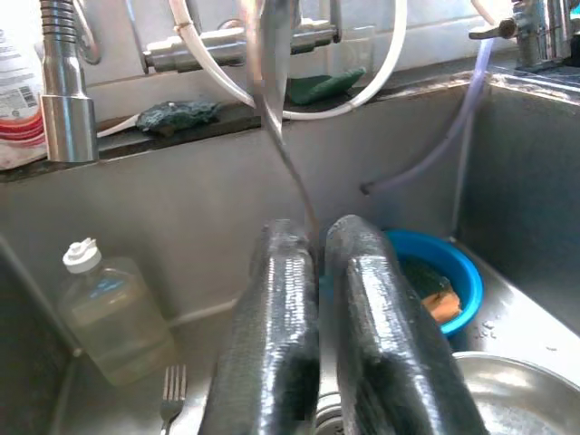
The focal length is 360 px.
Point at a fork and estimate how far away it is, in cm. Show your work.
Pixel: (172, 399)
Endpoints: (162, 398), (184, 400)
Span in the image = √((184 − 162)² + (400 − 398)²) = 22 px
True span ≈ 2.2 cm
Distance from the camera = focal length × true span ÷ span in the image = 360 × 2.2 ÷ 22 = 36.0 cm
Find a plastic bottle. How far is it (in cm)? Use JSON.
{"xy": [109, 307], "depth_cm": 32.1}
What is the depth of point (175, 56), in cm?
30.9
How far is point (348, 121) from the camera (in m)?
0.374
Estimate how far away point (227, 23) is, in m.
0.344
